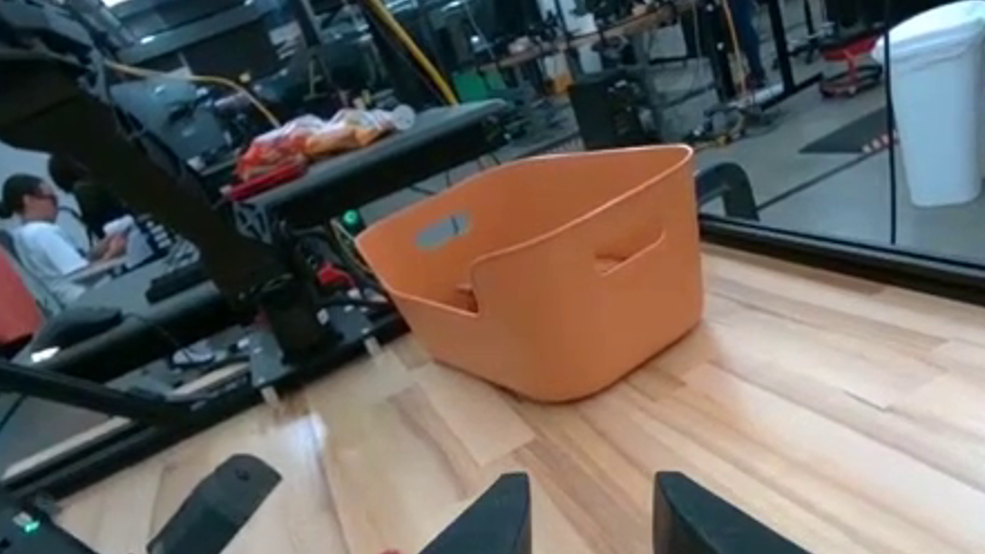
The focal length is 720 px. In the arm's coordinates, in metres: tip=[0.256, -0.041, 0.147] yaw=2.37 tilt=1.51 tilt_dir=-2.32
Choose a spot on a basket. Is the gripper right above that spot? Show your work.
Basket: pixel (532, 266)
Spot straight below the gripper: below the image
Offset right in the image ≈ -0.029 m
Offset up in the image ≈ 0.339 m
Image right, in the arm's axes = (cos(yaw), sin(yaw)) = (cos(2.37), sin(2.37)) = (-0.717, 0.697)
Image up, in the arm's axes = (-sin(yaw), cos(yaw)) = (-0.697, -0.717)
Move = offset right × image right + offset up × image up = -0.029 × (-0.717, 0.697) + 0.339 × (-0.697, -0.717) = (-0.215, -0.263) m
Target = tip + move = (0.256, -0.041) + (-0.215, -0.263) = (0.041, -0.304) m
Length of the move = √((-0.215)² + (-0.263)²) = 0.340 m
Lined up (within 0.02 m)? 0.340 ≥ 0.02, so no
